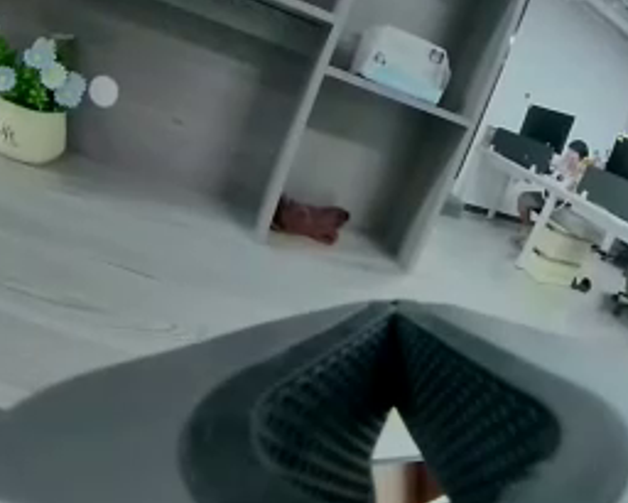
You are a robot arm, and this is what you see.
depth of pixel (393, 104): 58.6 cm
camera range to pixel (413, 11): 50.2 cm
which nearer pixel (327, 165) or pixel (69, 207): pixel (69, 207)
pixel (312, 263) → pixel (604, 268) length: 418.9 cm
